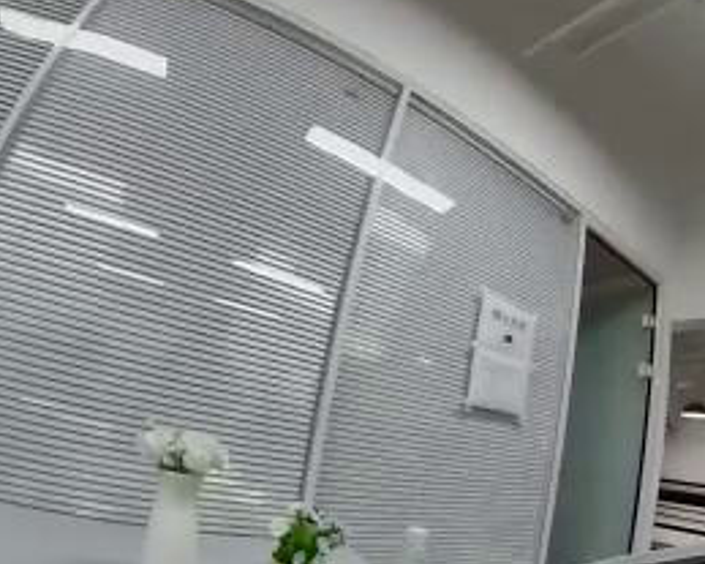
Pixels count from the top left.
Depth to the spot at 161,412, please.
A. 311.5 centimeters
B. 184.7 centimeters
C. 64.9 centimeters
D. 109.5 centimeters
D

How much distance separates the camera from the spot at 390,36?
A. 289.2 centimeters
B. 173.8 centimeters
B

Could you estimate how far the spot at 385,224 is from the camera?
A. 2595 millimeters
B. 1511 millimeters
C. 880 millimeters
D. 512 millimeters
B

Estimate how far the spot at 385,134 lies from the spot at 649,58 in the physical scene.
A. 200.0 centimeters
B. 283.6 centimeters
A

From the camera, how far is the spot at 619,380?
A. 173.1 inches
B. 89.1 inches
B

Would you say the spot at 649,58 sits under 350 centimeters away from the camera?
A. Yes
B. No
A

